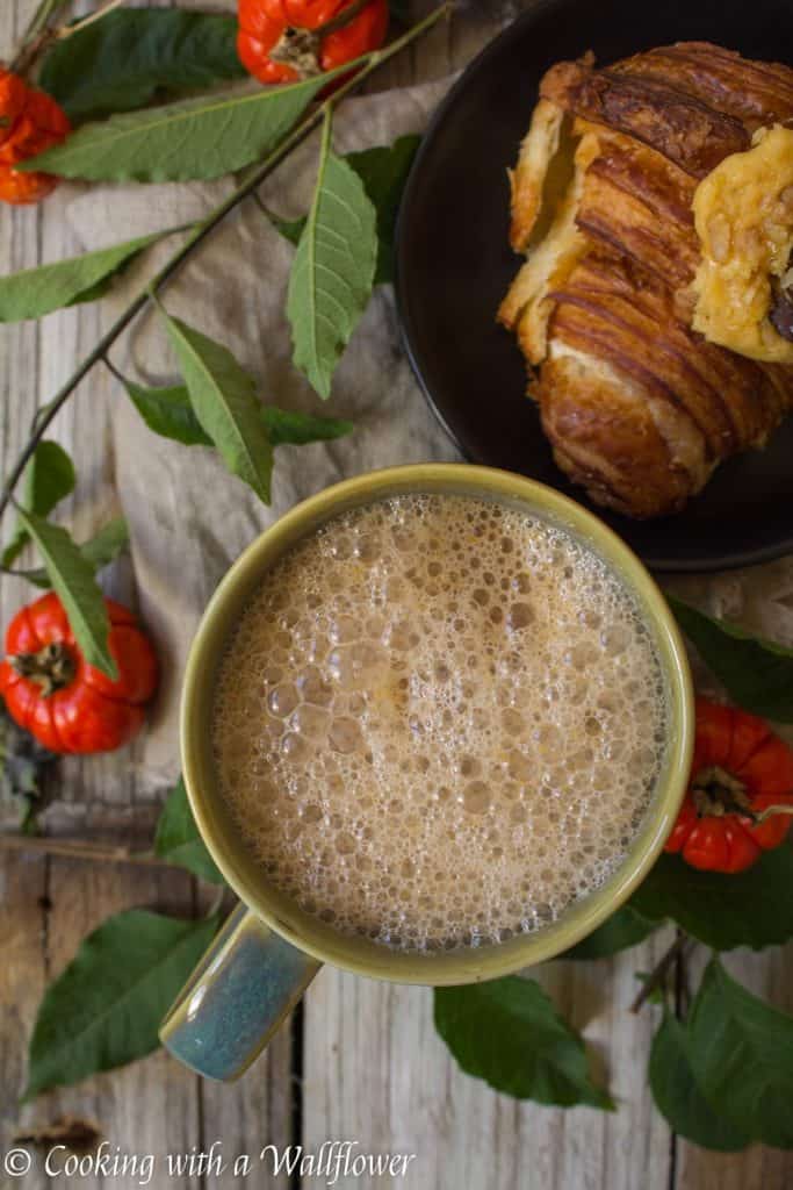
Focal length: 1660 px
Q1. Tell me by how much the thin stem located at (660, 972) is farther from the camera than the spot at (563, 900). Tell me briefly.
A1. My estimate is 81mm.

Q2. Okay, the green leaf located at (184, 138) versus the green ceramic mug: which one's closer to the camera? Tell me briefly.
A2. the green ceramic mug

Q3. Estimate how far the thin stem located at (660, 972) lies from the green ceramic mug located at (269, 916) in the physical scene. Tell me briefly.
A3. Around 132mm, point to point.

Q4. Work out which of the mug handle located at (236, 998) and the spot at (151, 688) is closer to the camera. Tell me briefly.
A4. The mug handle located at (236, 998) is nearer the lens.

